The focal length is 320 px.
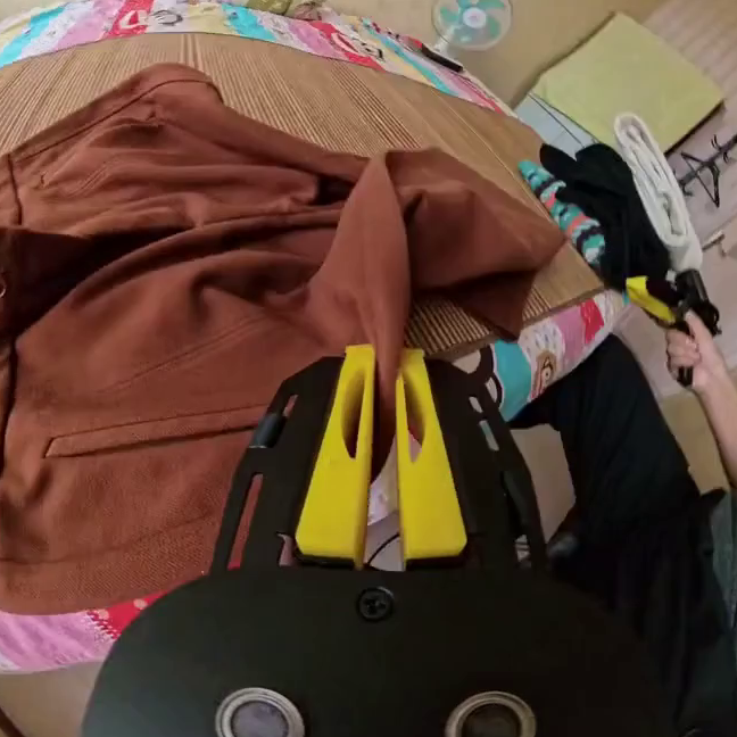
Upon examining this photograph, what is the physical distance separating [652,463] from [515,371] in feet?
1.250

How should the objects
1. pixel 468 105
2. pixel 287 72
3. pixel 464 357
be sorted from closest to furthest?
pixel 464 357 → pixel 287 72 → pixel 468 105

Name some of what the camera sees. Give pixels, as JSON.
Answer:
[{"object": "pants", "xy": [181, 298]}]

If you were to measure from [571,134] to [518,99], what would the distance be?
53.7 centimetres

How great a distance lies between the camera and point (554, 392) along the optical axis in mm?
691

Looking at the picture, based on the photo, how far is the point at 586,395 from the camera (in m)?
0.616

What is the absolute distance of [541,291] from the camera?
1.631 ft

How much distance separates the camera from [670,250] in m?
0.523

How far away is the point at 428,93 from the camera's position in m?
0.790

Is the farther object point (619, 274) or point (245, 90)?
point (619, 274)

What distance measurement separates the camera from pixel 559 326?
0.474m

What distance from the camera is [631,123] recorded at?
1.681 feet

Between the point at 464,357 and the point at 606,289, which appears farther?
the point at 606,289

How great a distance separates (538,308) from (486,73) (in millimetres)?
2301

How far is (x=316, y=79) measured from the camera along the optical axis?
1.774 feet

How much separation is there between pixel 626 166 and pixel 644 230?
19.3 centimetres

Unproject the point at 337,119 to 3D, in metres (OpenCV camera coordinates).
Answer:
(-0.065, -0.453, 0.484)

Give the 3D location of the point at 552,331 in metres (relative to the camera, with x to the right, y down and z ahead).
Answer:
(0.290, -0.057, 0.456)
